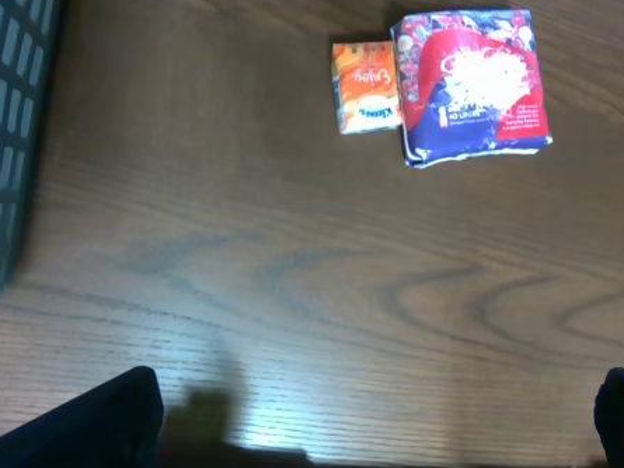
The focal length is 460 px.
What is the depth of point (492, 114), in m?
0.39
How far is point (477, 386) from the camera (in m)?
0.46
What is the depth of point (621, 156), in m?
0.50
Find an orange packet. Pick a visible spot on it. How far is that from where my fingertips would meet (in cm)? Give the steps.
Where the fingertips would meet: pixel (372, 392), depth ≈ 9.5 cm
Orange packet: pixel (363, 63), depth ≈ 38.9 cm
Forward = object depth - fingertip depth = 38.9 - 9.5 = 29.4 cm
Right of the fingertips ≈ -1.0 cm
Down from the fingertips ≈ -17.8 cm
Straight-line distance = √(forward² + right² + down²) = √(29.4² + (-1.0)² + (-17.8)²) = 34.4 cm
